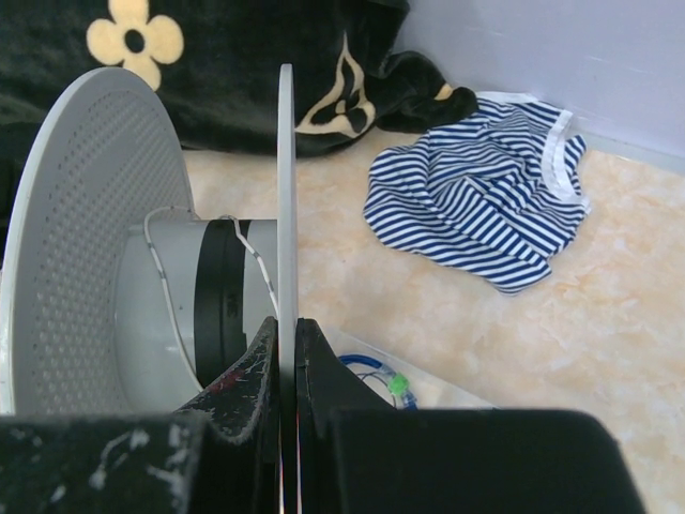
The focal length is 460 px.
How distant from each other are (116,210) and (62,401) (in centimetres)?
6.5

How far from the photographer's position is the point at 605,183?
1.802 ft

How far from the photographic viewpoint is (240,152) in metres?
0.575

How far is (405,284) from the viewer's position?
535mm

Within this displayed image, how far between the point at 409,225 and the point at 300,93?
0.606 ft

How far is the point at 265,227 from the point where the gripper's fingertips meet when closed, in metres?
0.044

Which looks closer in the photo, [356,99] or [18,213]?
[18,213]

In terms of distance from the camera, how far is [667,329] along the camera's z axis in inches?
19.21

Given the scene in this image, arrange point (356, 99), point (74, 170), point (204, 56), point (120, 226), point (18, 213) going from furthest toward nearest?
point (356, 99)
point (204, 56)
point (120, 226)
point (74, 170)
point (18, 213)

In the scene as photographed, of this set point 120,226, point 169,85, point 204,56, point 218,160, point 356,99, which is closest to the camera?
point 120,226

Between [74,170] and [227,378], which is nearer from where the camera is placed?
[227,378]

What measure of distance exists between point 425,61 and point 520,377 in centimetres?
38.9

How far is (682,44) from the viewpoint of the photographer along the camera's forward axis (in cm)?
45.7

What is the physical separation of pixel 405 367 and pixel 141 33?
439mm

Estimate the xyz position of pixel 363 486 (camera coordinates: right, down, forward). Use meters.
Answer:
(0.001, 0.016, 0.031)

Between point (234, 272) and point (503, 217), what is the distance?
399 mm

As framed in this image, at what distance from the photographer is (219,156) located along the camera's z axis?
0.626 metres

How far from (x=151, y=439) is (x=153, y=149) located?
0.567 ft

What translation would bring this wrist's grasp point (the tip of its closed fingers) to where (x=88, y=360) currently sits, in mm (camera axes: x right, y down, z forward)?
(-62, 10, -14)

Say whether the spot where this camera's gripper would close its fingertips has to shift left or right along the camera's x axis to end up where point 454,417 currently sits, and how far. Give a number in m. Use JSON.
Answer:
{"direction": "right", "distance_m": 0.024}

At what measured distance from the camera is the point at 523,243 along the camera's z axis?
49.1 centimetres

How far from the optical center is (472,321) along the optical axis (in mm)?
512

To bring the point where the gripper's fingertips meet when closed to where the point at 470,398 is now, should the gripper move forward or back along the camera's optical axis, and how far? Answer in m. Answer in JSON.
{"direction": "forward", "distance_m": 0.336}

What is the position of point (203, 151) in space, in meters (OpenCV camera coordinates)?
(-0.194, -0.147, 0.634)

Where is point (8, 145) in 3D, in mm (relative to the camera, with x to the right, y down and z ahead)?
(-237, -80, 309)

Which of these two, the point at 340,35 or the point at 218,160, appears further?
the point at 218,160

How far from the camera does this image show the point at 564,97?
56.8 cm
